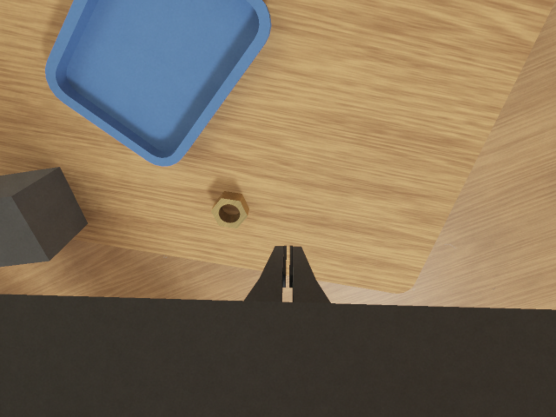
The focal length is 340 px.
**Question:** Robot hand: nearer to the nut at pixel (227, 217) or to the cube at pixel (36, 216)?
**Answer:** The nut.

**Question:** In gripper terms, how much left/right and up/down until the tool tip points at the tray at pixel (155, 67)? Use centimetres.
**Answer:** Left 6.9 centimetres, then up 5.0 centimetres.

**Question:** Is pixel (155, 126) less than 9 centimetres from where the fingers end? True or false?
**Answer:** False.

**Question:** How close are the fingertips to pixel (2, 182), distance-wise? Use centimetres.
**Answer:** 18.2 centimetres.

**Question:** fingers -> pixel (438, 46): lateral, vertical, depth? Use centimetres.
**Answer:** Right 7.2 centimetres, then up 6.0 centimetres, then forward 9.2 centimetres.

